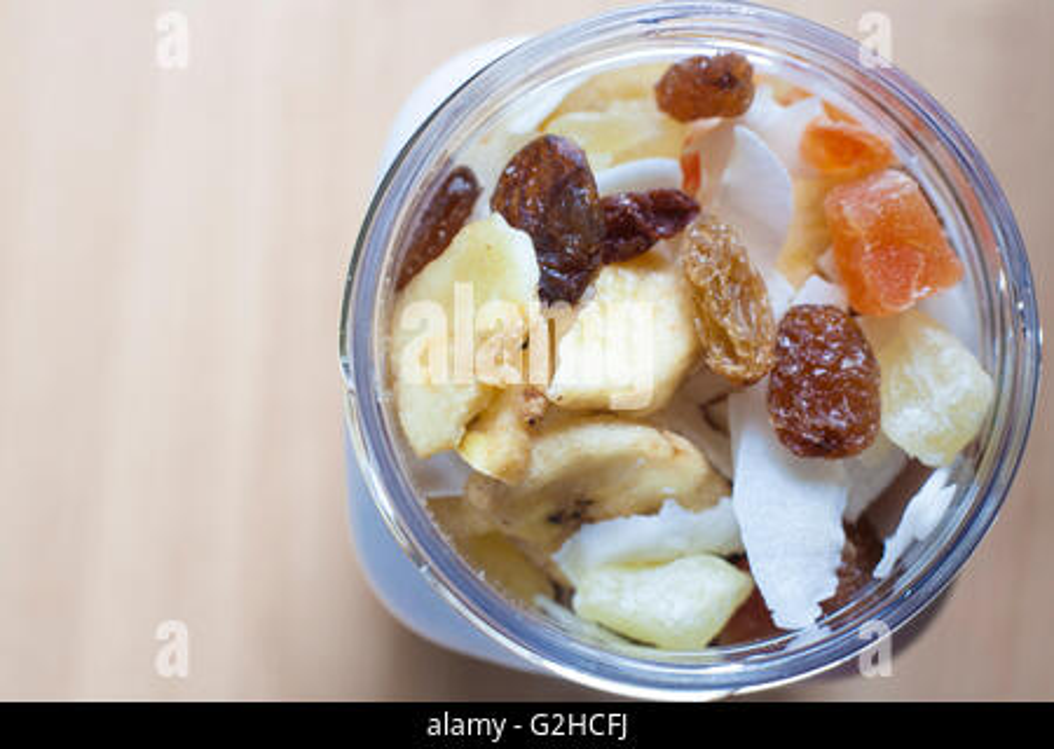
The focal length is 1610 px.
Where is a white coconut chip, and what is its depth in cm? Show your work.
Position in the image: (785, 516)
Edge pixels: (753, 387), (813, 621)
Size in pixels = √((813 - 753)² + (621 - 387)²) = 242 px
Real size ≈ 2.7 cm
Depth = focal length × real size / size in pixels = 1610 × 2.7 / 242 = 18.0 cm
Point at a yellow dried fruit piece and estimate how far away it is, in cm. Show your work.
Position in the image: (596, 478)
Edge pixels: (469, 502), (706, 459)
Size in pixels = √((706 - 469)² + (502 - 459)²) = 241 px
Real size ≈ 2.6 cm
Depth = focal length × real size / size in pixels = 1610 × 2.6 / 241 = 17.4 cm
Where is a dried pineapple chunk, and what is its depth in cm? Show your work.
Position in the image: (666, 600)
Edge pixels: (575, 605), (748, 595)
Size in pixels = √((748 - 575)² + (605 - 595)²) = 173 px
Real size ≈ 1.9 cm
Depth = focal length × real size / size in pixels = 1610 × 1.9 / 173 = 17.7 cm
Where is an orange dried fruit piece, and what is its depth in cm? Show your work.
Position in the image: (888, 244)
Edge pixels: (858, 181), (916, 300)
Size in pixels = √((916 - 858)² + (300 - 181)²) = 132 px
Real size ≈ 1.5 cm
Depth = focal length × real size / size in pixels = 1610 × 1.5 / 132 = 18.3 cm
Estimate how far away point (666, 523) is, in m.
0.177
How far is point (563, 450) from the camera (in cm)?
17.3
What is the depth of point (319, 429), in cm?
22.7
